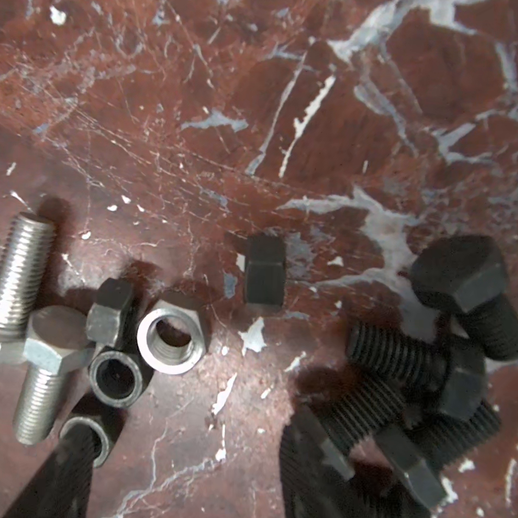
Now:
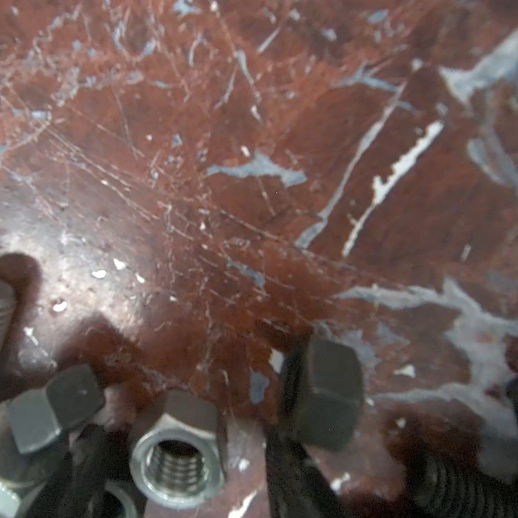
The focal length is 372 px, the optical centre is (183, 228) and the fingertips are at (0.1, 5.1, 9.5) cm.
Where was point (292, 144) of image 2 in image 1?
[236, 102]
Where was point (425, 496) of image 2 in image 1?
[351, 348]
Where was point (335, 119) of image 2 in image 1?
[263, 82]
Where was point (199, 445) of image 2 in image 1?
[186, 323]
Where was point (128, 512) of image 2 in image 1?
[136, 378]
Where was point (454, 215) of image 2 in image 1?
[352, 139]
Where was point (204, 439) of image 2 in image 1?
[188, 315]
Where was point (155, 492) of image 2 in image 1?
[157, 362]
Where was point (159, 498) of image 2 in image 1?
[161, 367]
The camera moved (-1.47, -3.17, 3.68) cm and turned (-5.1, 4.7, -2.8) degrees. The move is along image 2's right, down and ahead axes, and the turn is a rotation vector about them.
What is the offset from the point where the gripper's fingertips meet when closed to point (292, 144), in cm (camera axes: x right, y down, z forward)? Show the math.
Match in image 1: (236, 102)
Lens distortion: small
Without the rotation = (236, 102) rotated by (5.1, -4.7, 2.8) degrees = (213, 67)
Parallax in x = 213 − 292 = -79 px
Pixels from centre = 213 − 183 = 30 px
Depth = (focal length × move right − pixels from centre × move ahead) / parallax = (372 × (-1.47) − 30 × 3.68) / (-79) = (-546.84 − 110.4) / (-79) = -657.24 / (-79) = 8.3 cm
Right of the camera = (x − centre x) × depth / focal length = (292 − 183) × 8.3 / 372 = 2.4 cm
Down from the camera = (y − centre y) × depth / focal length = (144 − 228) × 8.3 / 372 = -1.9 cm
Offset = (right, down, depth) − fingertips = (2.4, -1.9, 8.3) − (0.1, 5.1, 9.5) = (2.3, -7.0, -1.2) cm
Between the fingers? no
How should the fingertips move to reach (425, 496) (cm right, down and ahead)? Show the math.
Match in image 1: (351, 348)
Lens distortion: small
Without the rotation = (351, 348) rotated by (5.1, -4.7, 2.8) degrees = (307, 316)
Parallax in y = 316 − 496 = -180 px
Pixels from centre = 316 − 228 = 88 px
Depth = (focal length × move down − pixels from centre × move ahead) / parallax = (372 × (-3.17) − 88 × 3.68) / (-180) = (-1179.24 − 323.84) / (-180) = -1503.08 / (-180) = 8.4 cm
Right of the camera ≈ 5.5 cm
Down from the camera ≈ 5.6 cm
Offset = (right, down, depth) − fingertips = (5.5, 5.6, 8.4) − (0.1, 5.1, 9.5) = (5.4, 0.5, -1.1) cm
Between the fingers? no
